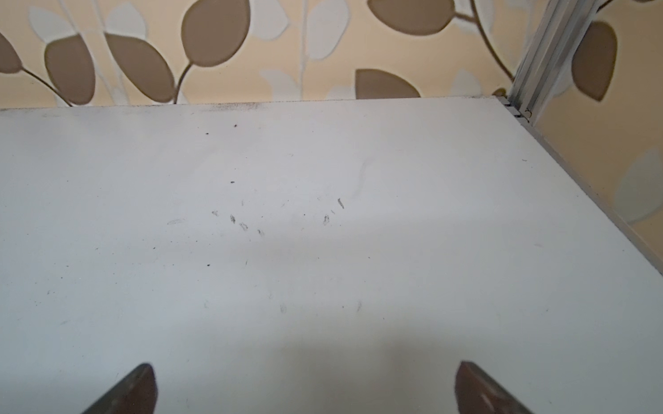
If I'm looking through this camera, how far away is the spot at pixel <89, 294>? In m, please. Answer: About 0.206 m from the camera.
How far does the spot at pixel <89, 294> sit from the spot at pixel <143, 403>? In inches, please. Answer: Roughly 6.9 in in a straight line.
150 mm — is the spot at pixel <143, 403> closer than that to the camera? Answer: yes
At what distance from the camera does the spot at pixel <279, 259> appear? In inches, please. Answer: Depth: 9.3 in.
